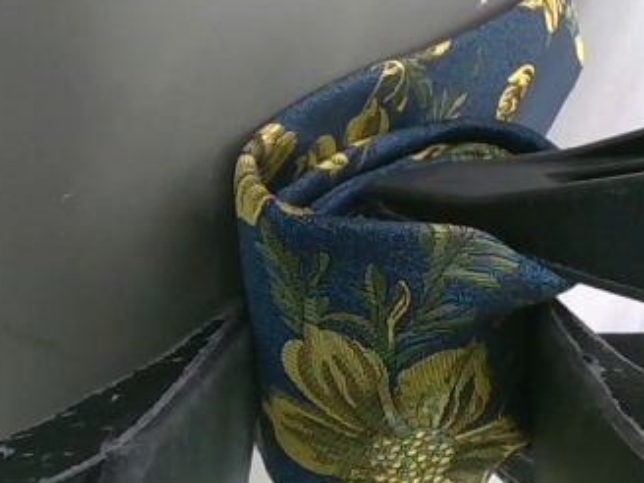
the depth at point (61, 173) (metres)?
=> 0.108 m
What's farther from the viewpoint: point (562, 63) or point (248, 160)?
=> Point (562, 63)
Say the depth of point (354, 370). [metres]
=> 0.126 m
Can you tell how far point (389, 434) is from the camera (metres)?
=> 0.129 m
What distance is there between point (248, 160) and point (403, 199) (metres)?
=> 0.031 m
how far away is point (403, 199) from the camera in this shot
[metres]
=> 0.145 m
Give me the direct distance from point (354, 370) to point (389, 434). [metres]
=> 0.013 m
